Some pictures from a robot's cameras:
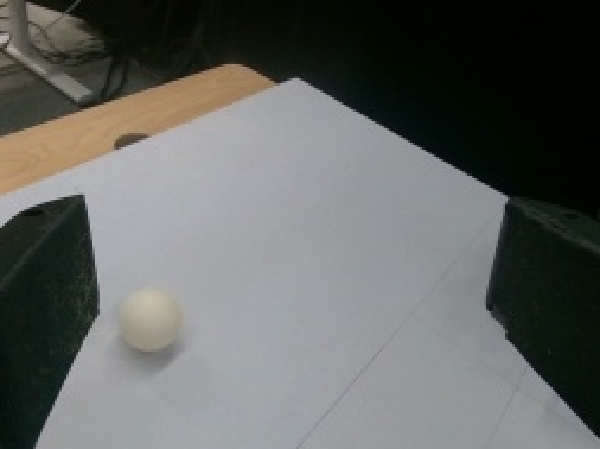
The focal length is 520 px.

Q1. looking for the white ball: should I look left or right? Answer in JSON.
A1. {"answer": "left"}

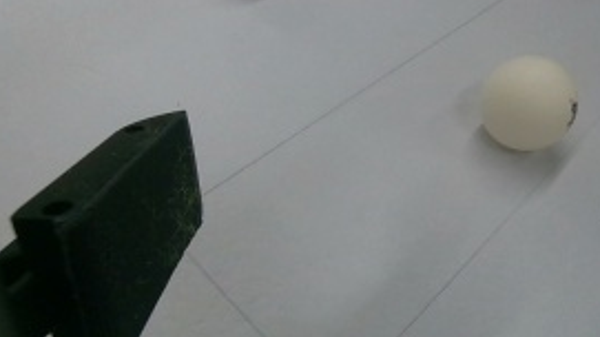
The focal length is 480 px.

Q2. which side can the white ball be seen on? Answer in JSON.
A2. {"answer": "right"}

